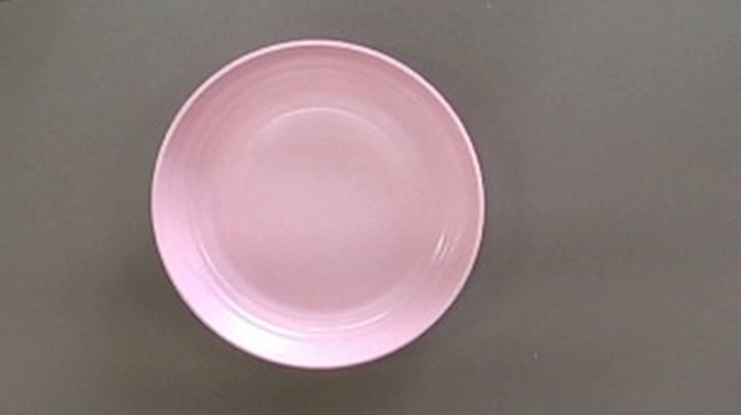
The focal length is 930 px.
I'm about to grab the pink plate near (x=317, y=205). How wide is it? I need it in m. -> 0.196
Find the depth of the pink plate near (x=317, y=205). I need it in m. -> 0.575
